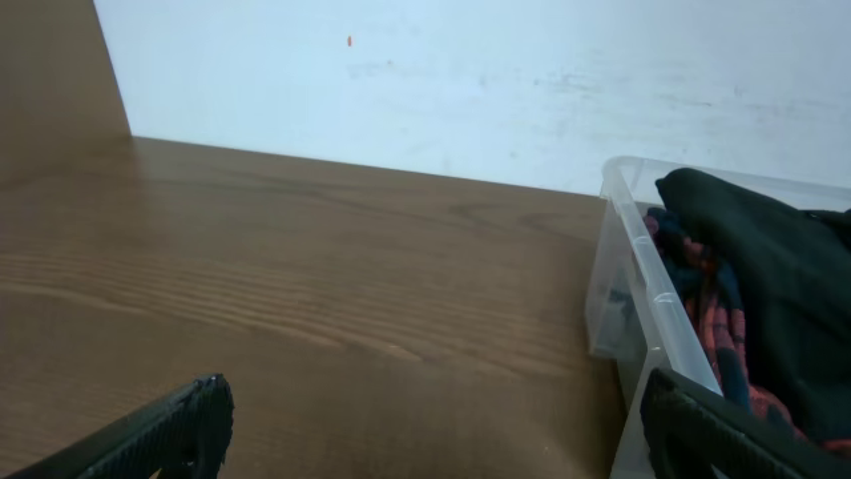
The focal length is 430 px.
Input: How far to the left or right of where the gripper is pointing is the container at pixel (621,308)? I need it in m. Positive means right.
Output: +0.142
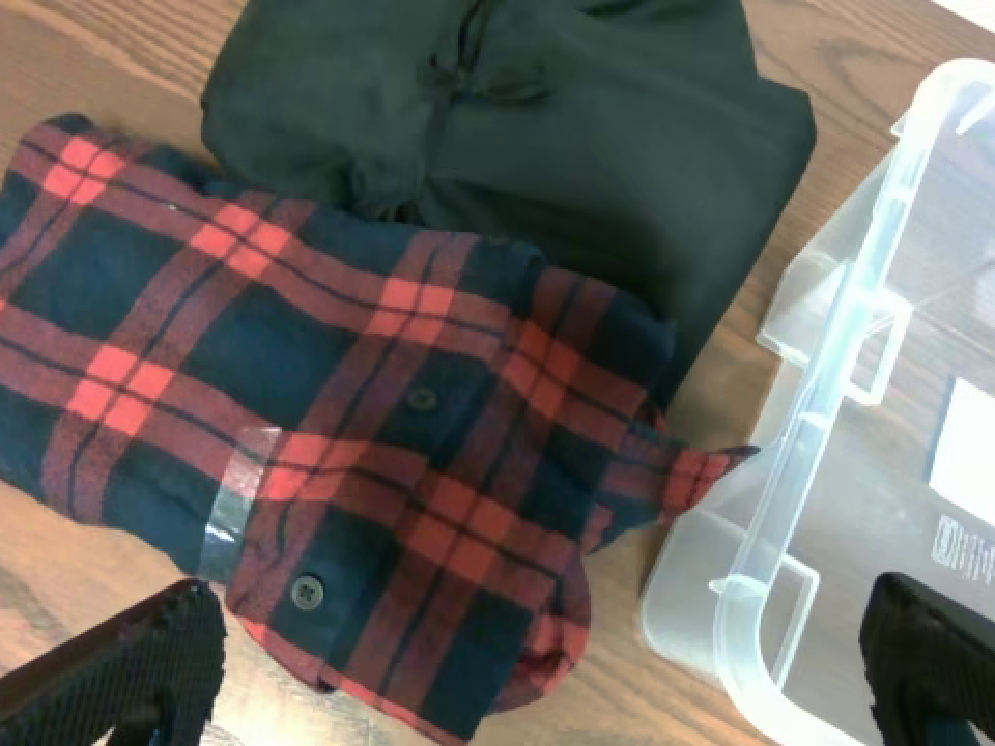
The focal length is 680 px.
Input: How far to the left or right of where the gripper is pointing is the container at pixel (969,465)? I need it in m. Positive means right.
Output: +0.238
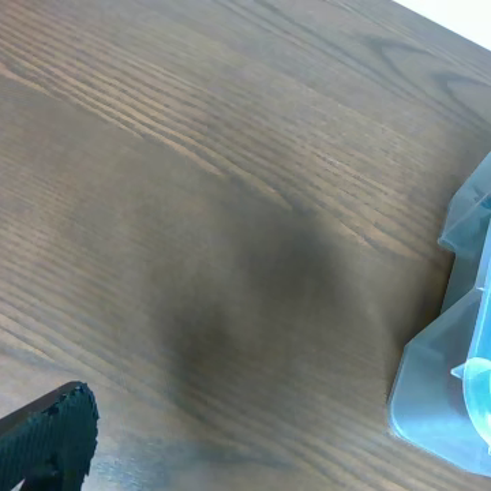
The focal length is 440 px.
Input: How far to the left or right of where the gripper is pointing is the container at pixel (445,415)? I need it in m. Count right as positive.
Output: +0.085
